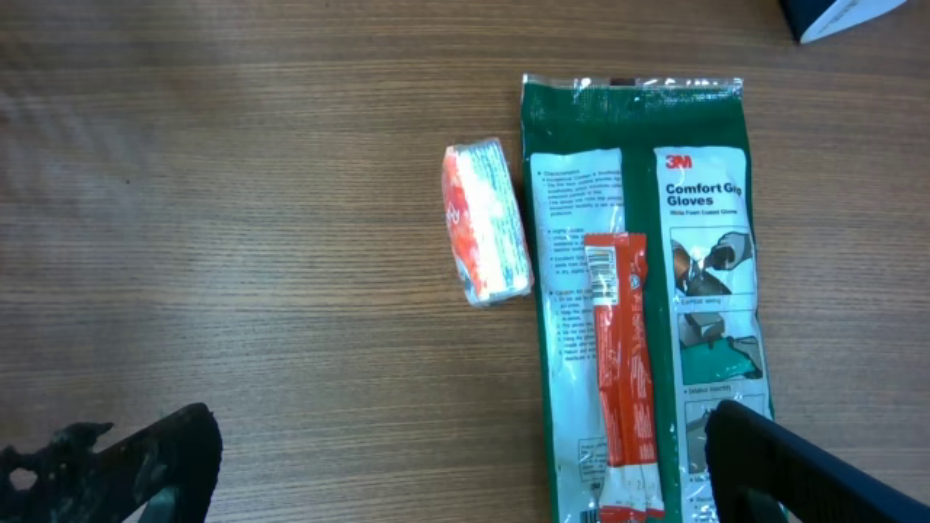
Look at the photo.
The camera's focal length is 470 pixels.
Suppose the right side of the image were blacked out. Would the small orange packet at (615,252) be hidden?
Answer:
Yes
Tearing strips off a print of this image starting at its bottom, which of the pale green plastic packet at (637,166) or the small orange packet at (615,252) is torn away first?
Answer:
The small orange packet
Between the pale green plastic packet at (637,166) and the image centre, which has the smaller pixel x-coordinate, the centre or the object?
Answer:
The centre
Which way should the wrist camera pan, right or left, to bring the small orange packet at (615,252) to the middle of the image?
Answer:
Right
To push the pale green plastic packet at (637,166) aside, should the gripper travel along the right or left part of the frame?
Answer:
Right
